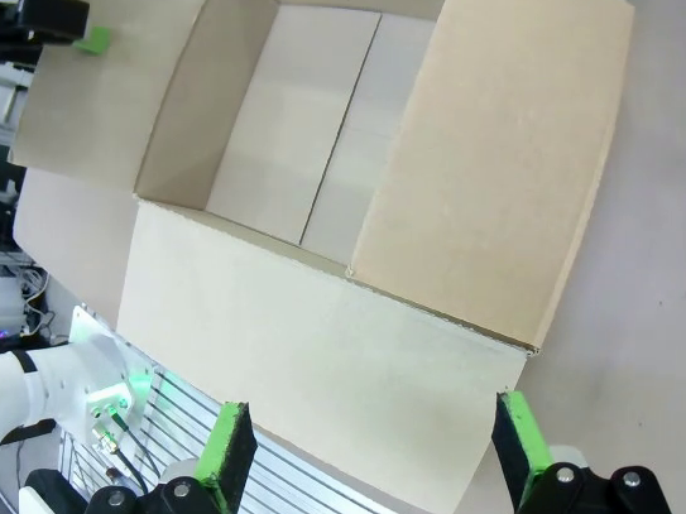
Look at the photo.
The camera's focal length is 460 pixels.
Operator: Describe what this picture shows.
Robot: An open, empty cardboard box sits on a pale surface in front of a black gripper with green-lined fingers, with white robotic equipment and cables at the lower left.
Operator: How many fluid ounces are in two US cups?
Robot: There are 16 US fluid ounces in two US cups.
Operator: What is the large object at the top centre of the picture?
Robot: An open cardboard box
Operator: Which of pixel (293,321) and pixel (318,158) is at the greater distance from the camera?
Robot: Farther: pixel (318,158)
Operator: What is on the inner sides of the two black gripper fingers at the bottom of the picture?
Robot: Bright green pads
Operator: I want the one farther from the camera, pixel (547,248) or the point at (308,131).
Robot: The point at (308,131), I'd say.
